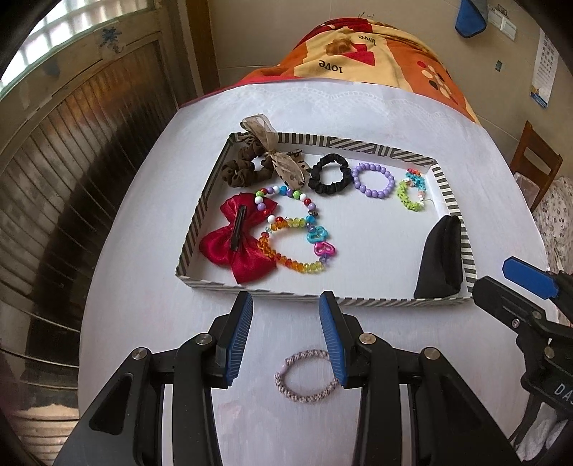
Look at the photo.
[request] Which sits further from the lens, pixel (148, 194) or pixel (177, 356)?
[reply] Pixel (148, 194)
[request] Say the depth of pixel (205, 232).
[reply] Around 241 mm
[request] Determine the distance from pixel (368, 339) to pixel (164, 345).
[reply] Around 208 mm
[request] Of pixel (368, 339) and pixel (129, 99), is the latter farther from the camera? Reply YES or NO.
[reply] YES
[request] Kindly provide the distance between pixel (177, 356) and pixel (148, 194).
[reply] Around 297 mm
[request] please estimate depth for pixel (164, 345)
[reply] Around 187 mm
